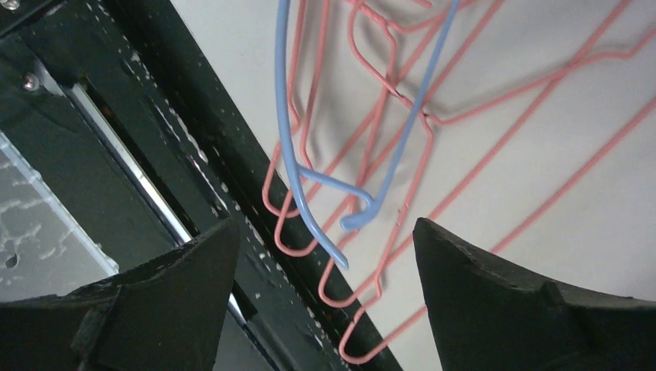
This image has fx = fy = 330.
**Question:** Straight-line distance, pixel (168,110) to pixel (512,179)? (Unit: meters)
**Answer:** 0.28 m.

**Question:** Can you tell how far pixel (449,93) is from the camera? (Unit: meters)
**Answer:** 0.25 m.

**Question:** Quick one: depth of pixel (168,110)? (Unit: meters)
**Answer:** 0.25 m.

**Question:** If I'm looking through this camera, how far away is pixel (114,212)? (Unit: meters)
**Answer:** 0.26 m.

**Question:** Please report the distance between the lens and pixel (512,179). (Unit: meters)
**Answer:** 0.27 m.

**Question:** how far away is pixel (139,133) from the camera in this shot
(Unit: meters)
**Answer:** 0.25 m.

